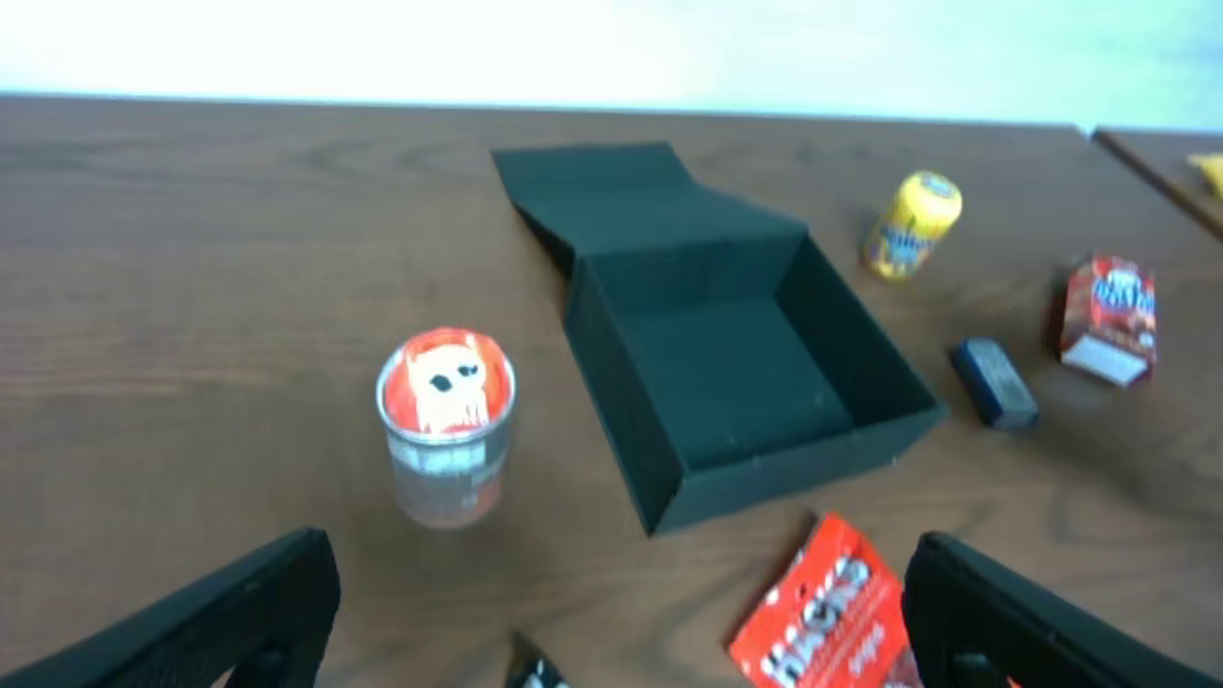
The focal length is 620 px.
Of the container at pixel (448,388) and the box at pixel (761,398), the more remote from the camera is the box.
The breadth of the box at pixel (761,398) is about 21.0 centimeters.
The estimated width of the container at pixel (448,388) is 6.0 centimeters.
